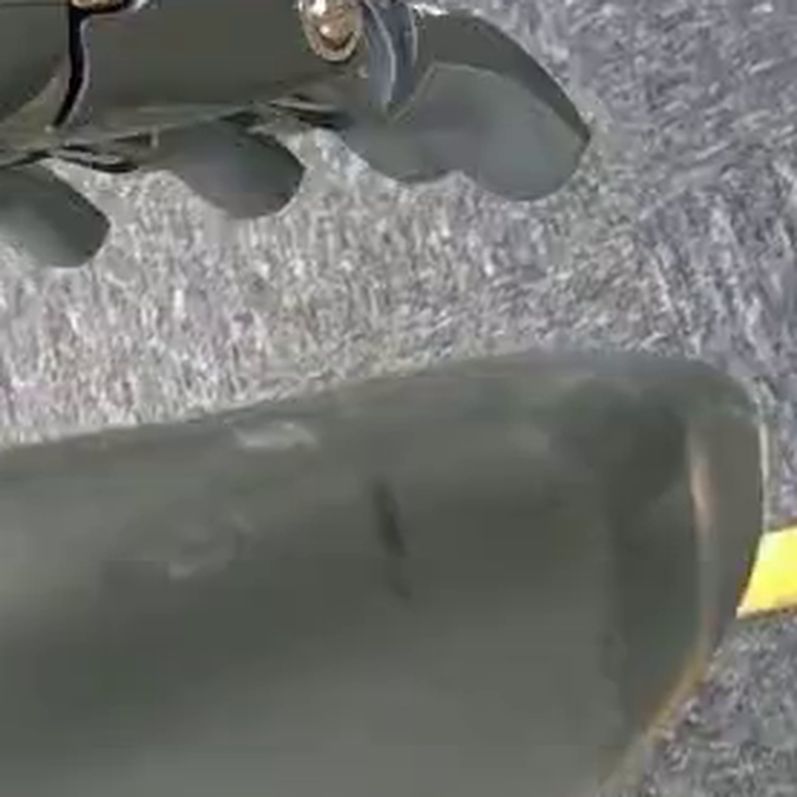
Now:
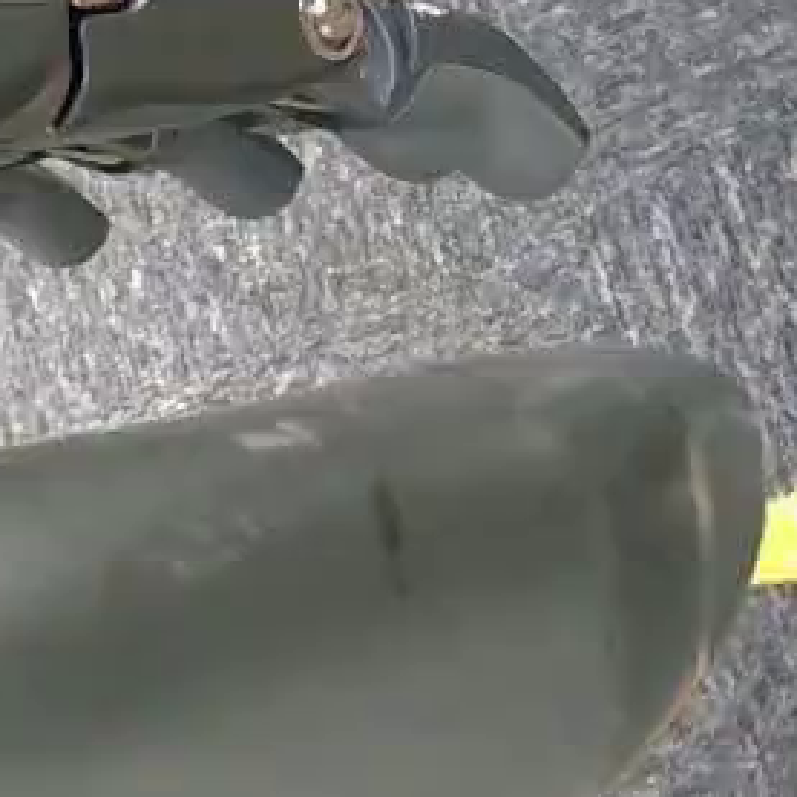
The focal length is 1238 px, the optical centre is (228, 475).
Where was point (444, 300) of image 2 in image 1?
[496, 312]
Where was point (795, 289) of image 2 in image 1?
out of view
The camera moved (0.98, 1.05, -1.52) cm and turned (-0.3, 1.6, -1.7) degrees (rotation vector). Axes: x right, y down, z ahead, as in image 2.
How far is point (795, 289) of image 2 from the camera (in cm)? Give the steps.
Same point in image 1: out of view, so can't triangulate
Depth by eye ≈ 62.1 cm
